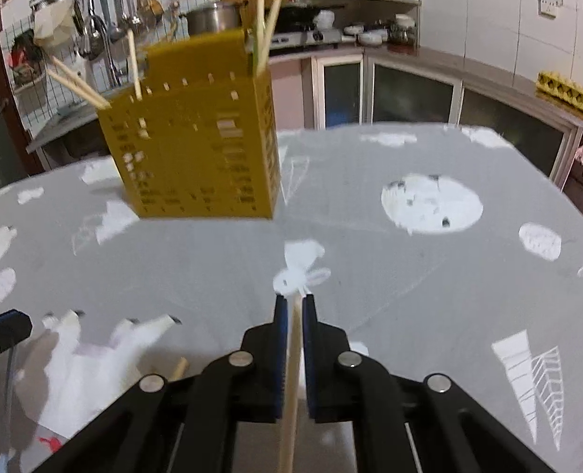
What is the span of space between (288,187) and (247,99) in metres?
0.119

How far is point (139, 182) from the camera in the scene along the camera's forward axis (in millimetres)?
254

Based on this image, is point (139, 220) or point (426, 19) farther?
point (426, 19)

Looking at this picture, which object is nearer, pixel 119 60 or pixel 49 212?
pixel 49 212

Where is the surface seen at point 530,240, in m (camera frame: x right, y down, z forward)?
(0.235, 0.006, 0.215)

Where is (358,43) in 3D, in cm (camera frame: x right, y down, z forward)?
(35.8, -103.0, 127.7)

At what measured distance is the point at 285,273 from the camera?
219 mm

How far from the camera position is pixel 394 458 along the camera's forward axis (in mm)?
42

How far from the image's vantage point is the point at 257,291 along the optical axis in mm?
209

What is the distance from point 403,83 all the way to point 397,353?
4.401 ft

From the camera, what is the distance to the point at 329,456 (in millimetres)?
122

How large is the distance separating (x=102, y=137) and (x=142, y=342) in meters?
1.030

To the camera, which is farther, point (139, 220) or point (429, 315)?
point (139, 220)

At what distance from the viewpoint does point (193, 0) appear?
108.1cm

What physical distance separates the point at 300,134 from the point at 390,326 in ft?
0.954

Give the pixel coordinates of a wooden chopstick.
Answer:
(287, 436)

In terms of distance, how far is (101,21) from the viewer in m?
0.810

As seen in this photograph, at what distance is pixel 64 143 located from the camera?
32.90 inches
